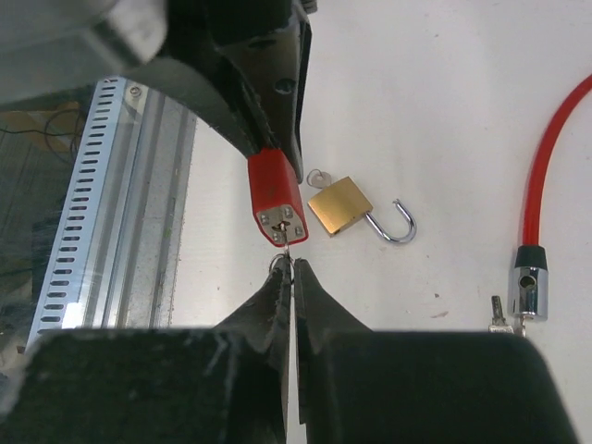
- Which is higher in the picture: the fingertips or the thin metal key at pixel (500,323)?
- the fingertips
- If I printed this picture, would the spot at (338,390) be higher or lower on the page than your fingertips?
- lower
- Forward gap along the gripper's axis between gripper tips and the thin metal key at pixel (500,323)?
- 1.7 inches
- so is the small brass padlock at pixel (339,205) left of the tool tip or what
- no
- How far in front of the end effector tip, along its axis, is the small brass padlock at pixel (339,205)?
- 5.6 inches
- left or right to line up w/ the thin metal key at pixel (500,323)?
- right
